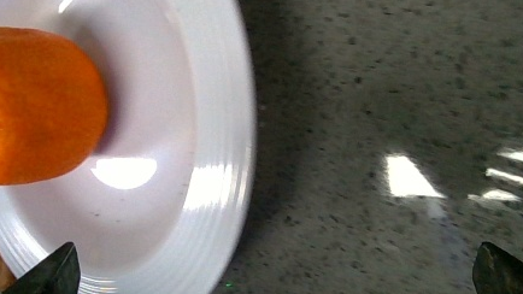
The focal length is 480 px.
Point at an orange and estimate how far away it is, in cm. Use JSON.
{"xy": [18, 103], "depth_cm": 18.6}
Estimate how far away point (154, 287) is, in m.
0.194
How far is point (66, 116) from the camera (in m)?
0.201
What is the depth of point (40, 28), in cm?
24.1
